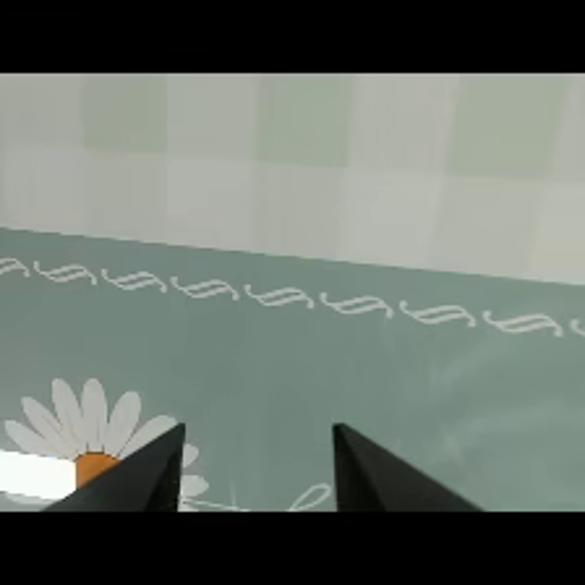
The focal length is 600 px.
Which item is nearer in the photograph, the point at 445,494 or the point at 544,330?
the point at 445,494

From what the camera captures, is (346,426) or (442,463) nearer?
(346,426)

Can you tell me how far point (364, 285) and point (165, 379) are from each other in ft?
0.380

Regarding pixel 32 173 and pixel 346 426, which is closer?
pixel 346 426

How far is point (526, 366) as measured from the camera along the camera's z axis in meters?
0.277

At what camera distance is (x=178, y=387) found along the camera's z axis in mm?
319

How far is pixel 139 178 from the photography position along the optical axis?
288 millimetres

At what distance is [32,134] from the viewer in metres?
0.292

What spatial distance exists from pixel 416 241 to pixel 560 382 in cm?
9.3

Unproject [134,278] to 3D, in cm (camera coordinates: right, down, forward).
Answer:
(-6.1, -2.4, 30.5)

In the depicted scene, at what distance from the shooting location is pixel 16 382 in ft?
1.114

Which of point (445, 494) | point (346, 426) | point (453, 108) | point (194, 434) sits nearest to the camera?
point (445, 494)

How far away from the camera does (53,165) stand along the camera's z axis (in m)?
0.295

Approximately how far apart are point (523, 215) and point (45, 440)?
0.909 ft

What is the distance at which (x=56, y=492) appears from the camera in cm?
35.7

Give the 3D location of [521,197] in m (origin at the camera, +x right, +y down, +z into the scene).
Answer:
(0.114, -0.055, 0.256)

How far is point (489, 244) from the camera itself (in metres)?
0.264

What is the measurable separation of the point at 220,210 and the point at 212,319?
55 millimetres

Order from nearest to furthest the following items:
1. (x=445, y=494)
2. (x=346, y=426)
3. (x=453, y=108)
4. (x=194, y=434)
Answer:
(x=445, y=494), (x=346, y=426), (x=453, y=108), (x=194, y=434)

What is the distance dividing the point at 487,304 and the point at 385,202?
66 millimetres

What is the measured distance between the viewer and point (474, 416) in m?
0.289

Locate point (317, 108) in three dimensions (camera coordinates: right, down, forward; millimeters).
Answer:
(28, -95, 261)

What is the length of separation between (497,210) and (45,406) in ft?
0.841
